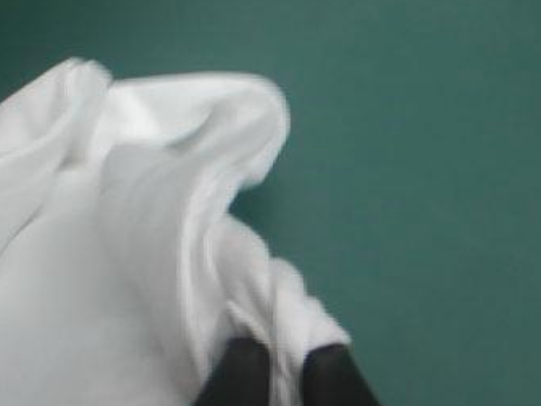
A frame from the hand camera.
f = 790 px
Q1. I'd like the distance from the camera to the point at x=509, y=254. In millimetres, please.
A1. 370

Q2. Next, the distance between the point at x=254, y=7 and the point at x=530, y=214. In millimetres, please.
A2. 166

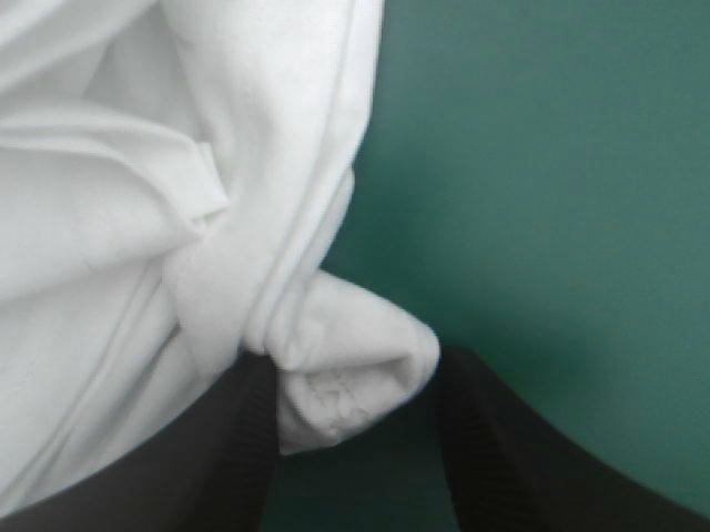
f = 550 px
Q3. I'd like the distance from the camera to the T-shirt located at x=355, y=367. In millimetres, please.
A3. 117

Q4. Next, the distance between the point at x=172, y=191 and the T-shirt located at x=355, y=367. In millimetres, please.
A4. 53

